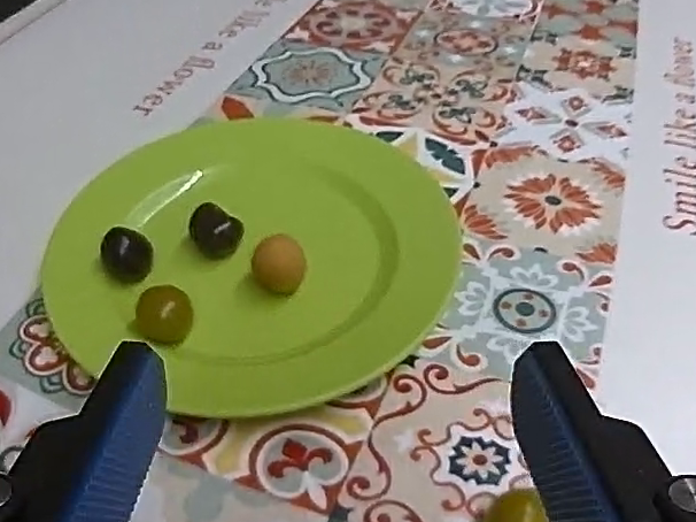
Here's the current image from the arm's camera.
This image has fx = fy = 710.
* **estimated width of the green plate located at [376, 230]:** 0.21m.
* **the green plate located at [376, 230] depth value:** 0.38m.
